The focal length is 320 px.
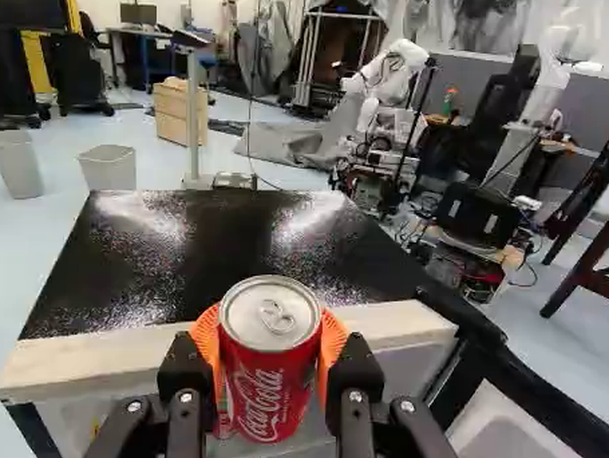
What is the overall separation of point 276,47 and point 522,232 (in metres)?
7.27

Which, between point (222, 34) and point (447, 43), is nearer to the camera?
point (447, 43)

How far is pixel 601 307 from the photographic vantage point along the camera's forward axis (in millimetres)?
1979

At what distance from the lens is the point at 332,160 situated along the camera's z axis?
321.4 cm

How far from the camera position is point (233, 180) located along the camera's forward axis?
2.64m

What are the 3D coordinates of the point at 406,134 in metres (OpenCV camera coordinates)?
(0.704, -0.653, 2.435)

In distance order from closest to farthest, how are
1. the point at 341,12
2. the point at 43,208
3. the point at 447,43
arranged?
the point at 43,208, the point at 447,43, the point at 341,12

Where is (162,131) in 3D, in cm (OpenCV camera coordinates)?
(-162.0, -109.3, 363.4)

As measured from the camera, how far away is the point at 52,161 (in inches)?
103.02

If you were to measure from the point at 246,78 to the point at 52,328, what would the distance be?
8050 mm

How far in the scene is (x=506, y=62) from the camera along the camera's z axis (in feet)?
10.35

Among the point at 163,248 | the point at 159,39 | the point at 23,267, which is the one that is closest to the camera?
the point at 163,248

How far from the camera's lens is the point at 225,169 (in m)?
3.05

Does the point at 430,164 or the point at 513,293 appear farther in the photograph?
the point at 430,164

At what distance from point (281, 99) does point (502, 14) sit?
12.859 ft

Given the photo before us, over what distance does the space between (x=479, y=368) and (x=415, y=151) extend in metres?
2.26

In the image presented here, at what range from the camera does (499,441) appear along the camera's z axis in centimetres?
31.3

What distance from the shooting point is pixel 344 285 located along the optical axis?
402 millimetres

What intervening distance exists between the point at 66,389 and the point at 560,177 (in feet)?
10.98

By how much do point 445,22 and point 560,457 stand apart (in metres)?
3.88

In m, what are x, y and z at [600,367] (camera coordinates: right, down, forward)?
(1.362, 0.645, 1.526)

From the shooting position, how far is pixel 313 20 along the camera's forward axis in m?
5.05

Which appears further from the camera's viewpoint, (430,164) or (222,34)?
(222,34)
